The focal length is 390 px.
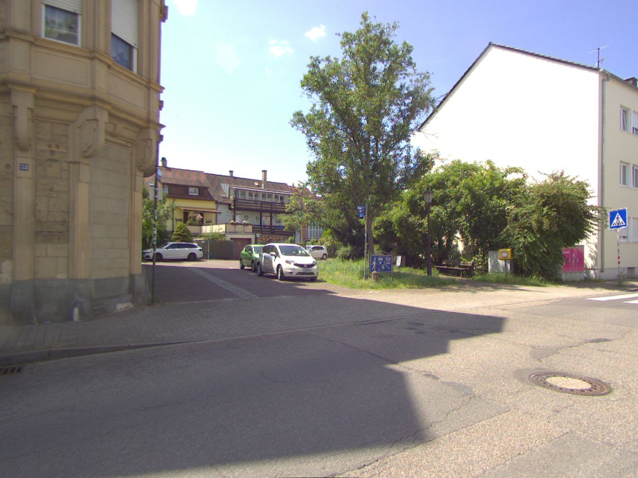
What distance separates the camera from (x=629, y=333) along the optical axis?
6793mm

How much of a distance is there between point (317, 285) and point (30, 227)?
844 centimetres

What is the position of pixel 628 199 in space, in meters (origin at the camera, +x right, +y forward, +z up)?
(16.55, 20.92, 2.01)

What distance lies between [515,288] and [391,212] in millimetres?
10056

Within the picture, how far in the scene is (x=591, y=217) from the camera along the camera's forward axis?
1626 cm

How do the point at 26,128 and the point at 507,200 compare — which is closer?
the point at 26,128

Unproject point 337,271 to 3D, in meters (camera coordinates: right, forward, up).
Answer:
(0.89, 18.23, -1.47)

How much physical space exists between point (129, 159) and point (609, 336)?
10055mm

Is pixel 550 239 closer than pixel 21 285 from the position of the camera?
No

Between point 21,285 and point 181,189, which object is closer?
point 21,285

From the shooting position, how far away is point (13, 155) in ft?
23.4

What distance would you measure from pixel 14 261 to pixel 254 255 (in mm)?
13964

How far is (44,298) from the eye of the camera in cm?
735

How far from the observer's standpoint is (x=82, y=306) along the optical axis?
764 centimetres

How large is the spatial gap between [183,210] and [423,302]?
37449 mm

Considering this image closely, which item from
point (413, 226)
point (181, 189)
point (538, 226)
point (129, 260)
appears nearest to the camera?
point (129, 260)

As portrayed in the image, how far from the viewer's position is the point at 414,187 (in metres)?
22.4

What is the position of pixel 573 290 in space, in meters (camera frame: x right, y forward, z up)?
(8.93, 13.71, -1.74)

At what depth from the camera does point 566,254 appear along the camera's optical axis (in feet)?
57.8

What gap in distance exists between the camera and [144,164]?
8.95m

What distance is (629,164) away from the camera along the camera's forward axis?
21402mm

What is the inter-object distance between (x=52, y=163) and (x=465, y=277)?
53.7ft

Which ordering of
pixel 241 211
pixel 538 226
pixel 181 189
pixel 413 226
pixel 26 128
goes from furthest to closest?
pixel 241 211
pixel 181 189
pixel 413 226
pixel 538 226
pixel 26 128
